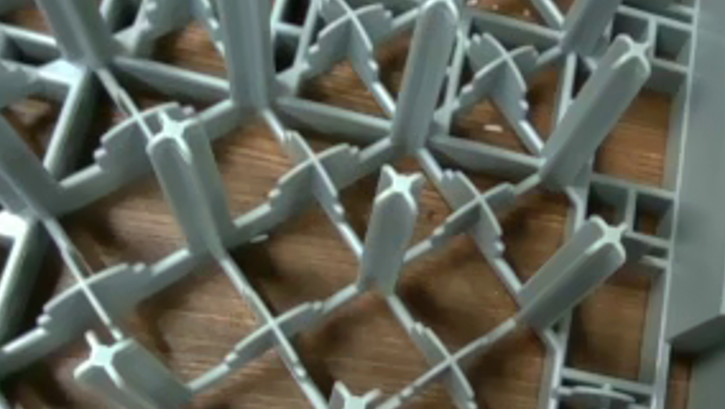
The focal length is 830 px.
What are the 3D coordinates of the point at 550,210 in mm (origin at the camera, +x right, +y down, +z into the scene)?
(67, 2, 291)

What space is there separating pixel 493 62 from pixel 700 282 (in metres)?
0.098

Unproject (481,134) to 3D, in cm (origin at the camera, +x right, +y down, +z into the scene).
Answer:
(4.3, -2.5, 29.7)

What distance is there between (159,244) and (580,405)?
146mm

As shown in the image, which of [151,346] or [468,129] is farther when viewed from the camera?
[468,129]

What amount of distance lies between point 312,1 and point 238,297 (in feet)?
0.339

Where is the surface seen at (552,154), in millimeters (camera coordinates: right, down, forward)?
(62, -16, 267)

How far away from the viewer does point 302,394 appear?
0.267 m

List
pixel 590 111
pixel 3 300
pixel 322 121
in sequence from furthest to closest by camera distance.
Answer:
pixel 322 121
pixel 3 300
pixel 590 111

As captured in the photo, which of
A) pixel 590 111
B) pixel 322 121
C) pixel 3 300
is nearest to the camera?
pixel 590 111

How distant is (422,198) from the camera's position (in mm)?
289

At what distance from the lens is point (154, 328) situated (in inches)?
10.79

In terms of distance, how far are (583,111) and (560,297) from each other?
2.16 inches

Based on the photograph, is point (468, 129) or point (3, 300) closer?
point (3, 300)

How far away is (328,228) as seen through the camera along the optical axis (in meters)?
0.288

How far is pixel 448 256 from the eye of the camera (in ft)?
0.936

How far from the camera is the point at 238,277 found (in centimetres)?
26.3

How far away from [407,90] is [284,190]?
49mm

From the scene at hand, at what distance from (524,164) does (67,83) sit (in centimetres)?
14.7

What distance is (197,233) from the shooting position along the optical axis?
0.248 meters

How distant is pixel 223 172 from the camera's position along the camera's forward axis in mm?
293

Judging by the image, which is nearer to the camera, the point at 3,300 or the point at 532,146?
the point at 3,300

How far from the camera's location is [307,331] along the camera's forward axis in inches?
10.75
